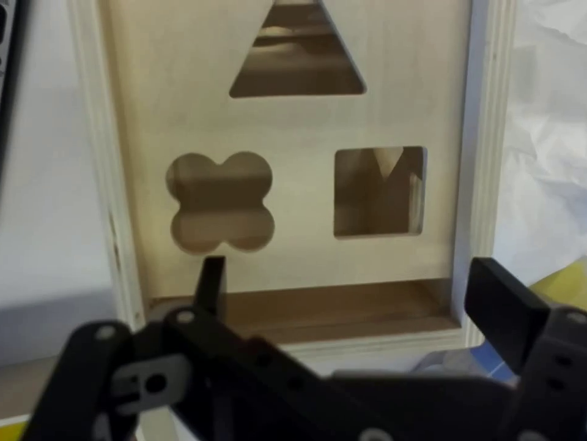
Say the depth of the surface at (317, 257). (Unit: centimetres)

It's roughly 18 centimetres from the lens.

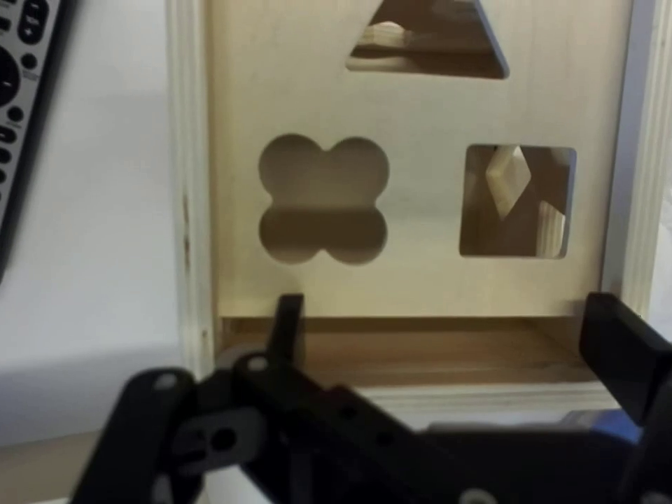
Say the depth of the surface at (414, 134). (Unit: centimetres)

It's roughly 15 centimetres from the lens.

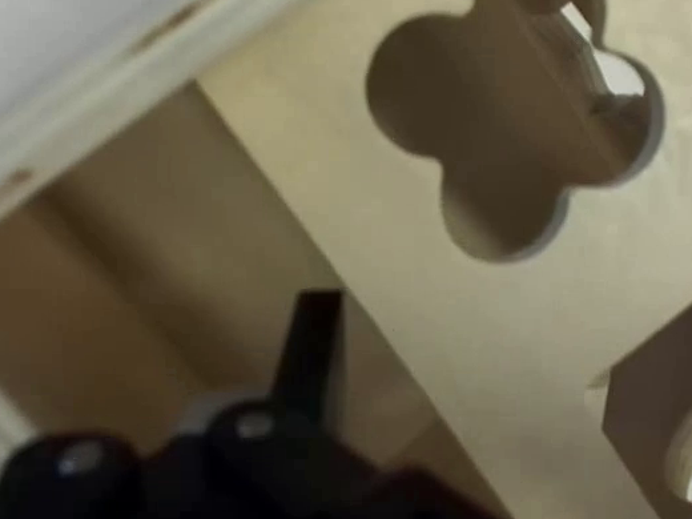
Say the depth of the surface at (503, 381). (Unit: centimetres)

It's roughly 15 centimetres from the lens.

